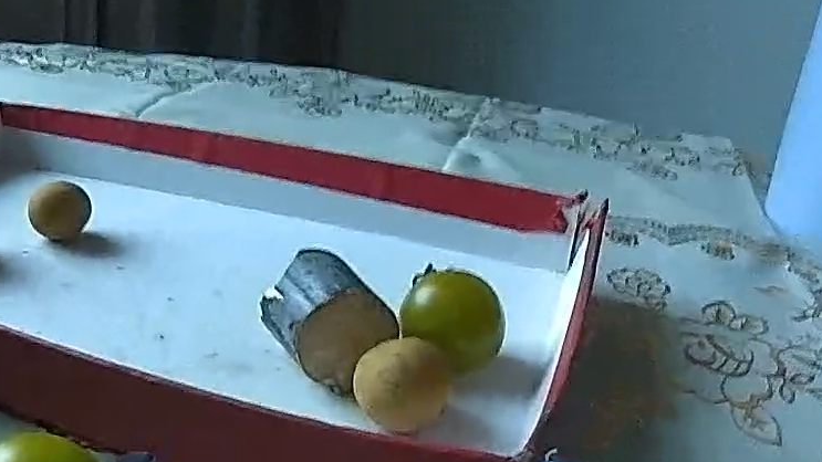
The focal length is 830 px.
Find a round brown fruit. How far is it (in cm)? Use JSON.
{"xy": [404, 375], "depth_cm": 23.6}
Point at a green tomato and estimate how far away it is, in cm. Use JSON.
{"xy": [454, 310], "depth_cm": 26.6}
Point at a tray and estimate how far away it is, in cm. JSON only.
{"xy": [84, 365], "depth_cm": 20.9}
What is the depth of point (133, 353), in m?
0.276
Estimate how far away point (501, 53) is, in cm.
126.7
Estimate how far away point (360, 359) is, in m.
0.246
